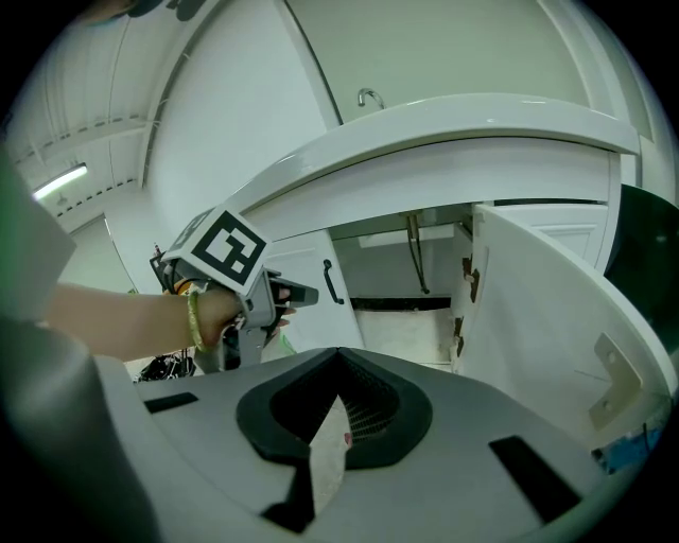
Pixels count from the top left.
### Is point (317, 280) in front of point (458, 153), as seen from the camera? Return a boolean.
False

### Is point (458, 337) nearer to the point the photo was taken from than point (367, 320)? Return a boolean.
True

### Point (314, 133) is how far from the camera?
608 mm

